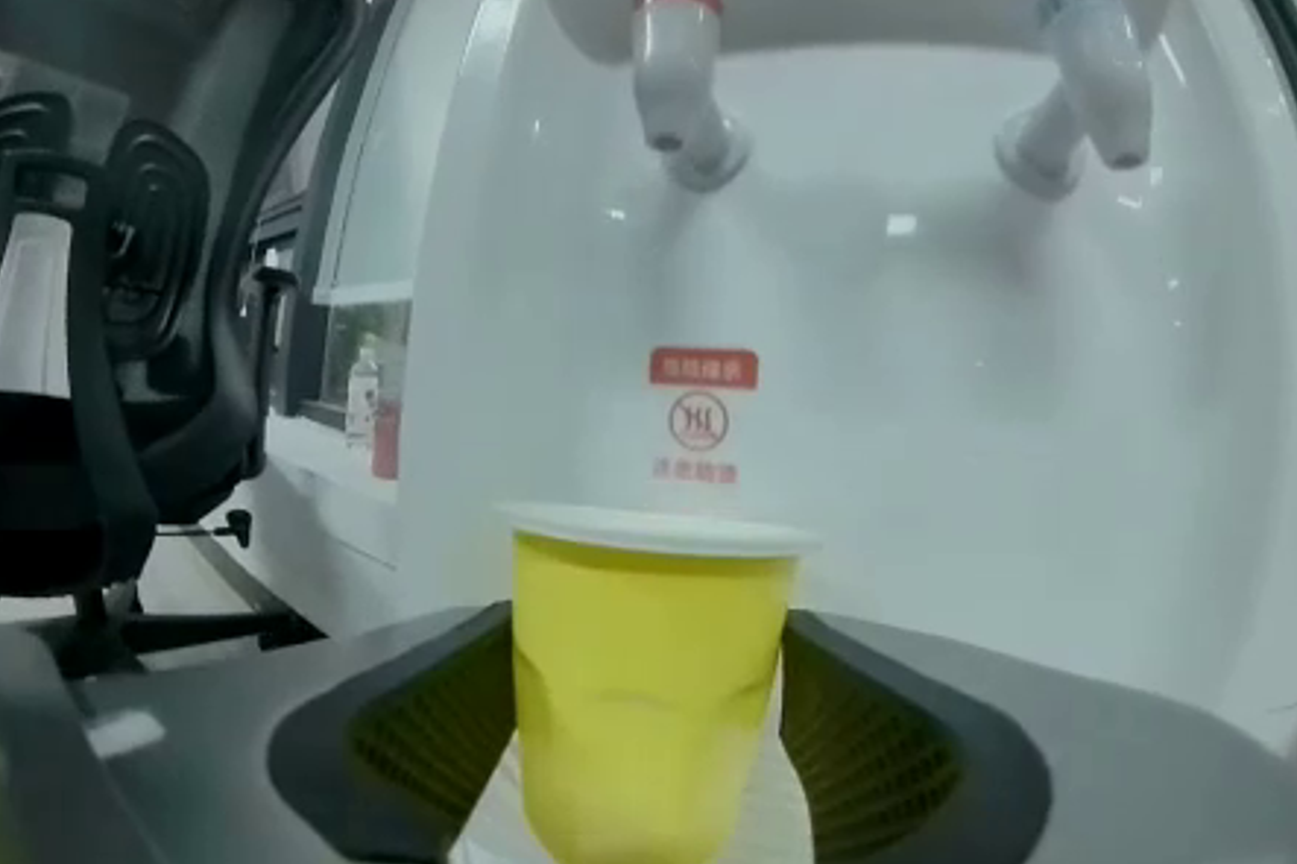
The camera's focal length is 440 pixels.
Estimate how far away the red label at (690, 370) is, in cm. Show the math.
Physical size ≈ 3.3 cm
Edge pixels: (651, 370), (756, 370)
Apparent size = 756 - 651 = 105 px
Depth = focal length · physical size / apparent size = 440 · 3.3 / 105 = 13.8 cm
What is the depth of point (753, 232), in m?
0.13
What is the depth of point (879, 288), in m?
0.12
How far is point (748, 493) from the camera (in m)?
0.13
